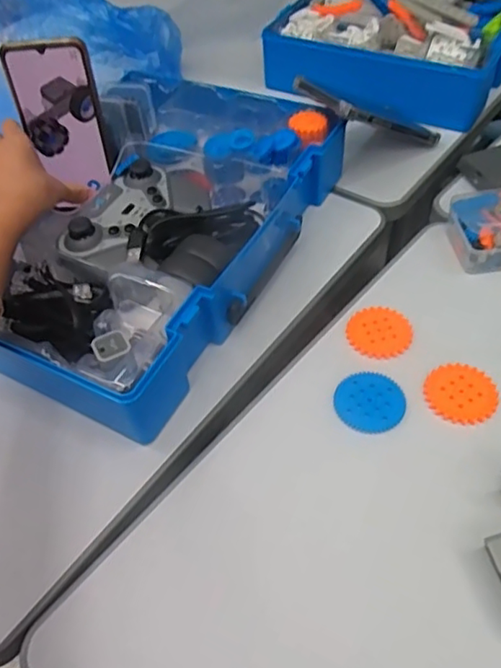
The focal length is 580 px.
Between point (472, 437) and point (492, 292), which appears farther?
point (492, 292)

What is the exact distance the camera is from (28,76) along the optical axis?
1.632 feet

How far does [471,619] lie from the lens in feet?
1.10

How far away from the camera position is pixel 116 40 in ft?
2.30

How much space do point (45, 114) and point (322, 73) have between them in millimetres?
337

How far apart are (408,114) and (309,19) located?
0.16 meters

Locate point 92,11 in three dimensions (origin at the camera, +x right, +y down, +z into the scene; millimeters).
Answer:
(-200, -406, 729)

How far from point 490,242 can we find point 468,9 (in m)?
0.36

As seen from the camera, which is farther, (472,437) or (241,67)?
(241,67)

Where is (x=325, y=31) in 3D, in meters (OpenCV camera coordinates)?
(0.085, -0.348, 0.678)

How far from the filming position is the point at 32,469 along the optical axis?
0.42 m

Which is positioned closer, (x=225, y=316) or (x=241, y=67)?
(x=225, y=316)

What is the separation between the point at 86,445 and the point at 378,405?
0.22 m

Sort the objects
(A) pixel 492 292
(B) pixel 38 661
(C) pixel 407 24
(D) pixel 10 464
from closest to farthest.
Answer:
(B) pixel 38 661, (D) pixel 10 464, (A) pixel 492 292, (C) pixel 407 24

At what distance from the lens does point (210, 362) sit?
467mm

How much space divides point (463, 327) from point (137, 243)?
0.906 feet

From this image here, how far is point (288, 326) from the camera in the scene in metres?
0.48

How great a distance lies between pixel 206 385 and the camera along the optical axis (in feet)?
1.48

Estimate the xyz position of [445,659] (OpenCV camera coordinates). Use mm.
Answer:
(109, 183, 325)

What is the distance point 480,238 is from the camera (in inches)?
19.37

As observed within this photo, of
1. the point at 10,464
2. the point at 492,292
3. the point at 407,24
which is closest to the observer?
the point at 10,464

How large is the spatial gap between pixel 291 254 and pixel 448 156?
0.738 feet

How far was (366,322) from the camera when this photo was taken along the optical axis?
47.6cm
